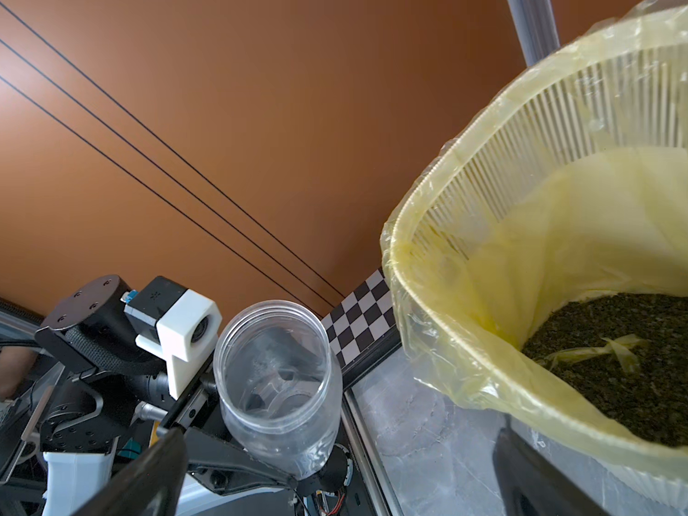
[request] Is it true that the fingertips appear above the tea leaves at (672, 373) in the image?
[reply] No.
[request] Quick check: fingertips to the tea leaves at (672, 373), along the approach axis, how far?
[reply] That'd be 17.1 cm.
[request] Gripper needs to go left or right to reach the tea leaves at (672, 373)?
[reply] Looks like right.
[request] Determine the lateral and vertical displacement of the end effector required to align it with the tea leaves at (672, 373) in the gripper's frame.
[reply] Move the gripper 32.7 cm to the right and 13.4 cm down.
